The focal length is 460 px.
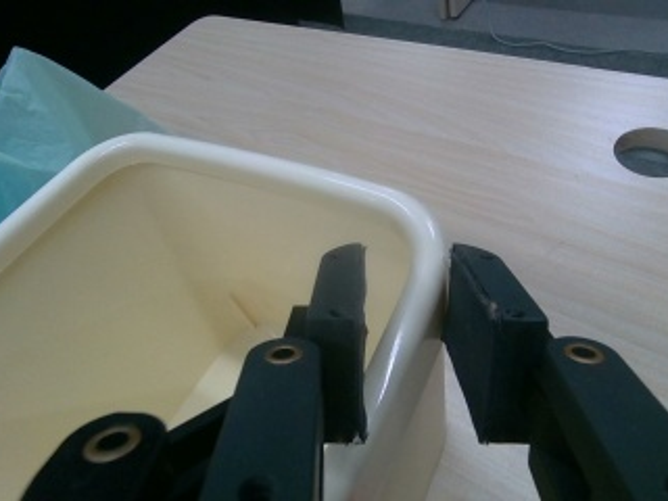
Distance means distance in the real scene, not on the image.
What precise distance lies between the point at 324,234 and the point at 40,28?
3.861 ft

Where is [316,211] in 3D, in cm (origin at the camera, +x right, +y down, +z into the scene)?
(-0.6, -1.3, 15.3)

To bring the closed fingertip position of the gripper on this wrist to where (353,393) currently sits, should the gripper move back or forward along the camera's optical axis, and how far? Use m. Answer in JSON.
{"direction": "back", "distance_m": 0.037}

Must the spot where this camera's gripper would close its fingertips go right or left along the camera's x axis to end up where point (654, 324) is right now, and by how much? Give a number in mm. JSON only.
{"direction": "right", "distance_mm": 154}

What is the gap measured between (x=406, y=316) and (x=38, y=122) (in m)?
0.249

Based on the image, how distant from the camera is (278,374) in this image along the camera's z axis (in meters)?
0.065

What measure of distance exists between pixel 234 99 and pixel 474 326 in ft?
1.414

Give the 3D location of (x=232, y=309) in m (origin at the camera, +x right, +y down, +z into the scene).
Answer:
(-0.057, 0.034, 0.263)

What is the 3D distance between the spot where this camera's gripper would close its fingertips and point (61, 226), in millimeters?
141

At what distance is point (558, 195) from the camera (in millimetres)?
293

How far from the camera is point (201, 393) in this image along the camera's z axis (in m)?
0.264

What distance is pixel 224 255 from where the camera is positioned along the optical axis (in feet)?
0.724

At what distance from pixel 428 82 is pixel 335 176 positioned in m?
0.304

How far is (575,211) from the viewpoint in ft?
0.928

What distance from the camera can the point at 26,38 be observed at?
1.016 m

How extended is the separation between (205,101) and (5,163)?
262 millimetres

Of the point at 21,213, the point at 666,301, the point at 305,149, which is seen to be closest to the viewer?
the point at 21,213

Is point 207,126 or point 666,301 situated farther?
point 207,126

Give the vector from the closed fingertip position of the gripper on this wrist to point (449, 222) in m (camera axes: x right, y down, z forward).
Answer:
(0.062, -0.026, 0.191)

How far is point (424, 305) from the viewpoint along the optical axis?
0.093 m

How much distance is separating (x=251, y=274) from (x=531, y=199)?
19.3cm

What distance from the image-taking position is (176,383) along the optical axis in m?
0.255

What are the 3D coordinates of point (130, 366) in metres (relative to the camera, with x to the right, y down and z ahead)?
(-0.098, 0.056, 0.227)

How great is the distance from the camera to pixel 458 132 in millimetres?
353

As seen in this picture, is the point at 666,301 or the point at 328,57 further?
the point at 328,57

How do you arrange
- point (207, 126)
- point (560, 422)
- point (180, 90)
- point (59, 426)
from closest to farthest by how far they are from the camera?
1. point (560, 422)
2. point (59, 426)
3. point (207, 126)
4. point (180, 90)

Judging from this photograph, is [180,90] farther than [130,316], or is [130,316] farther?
[180,90]
